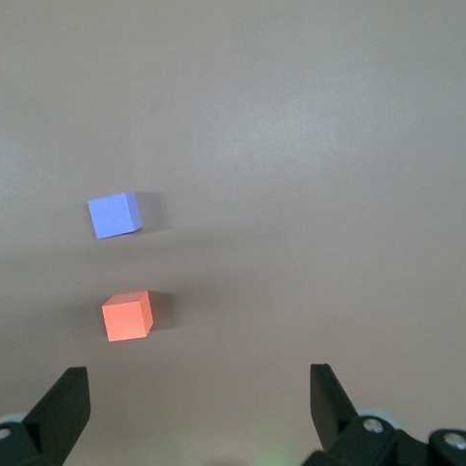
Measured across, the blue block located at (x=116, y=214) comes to seventy-two millimetres.
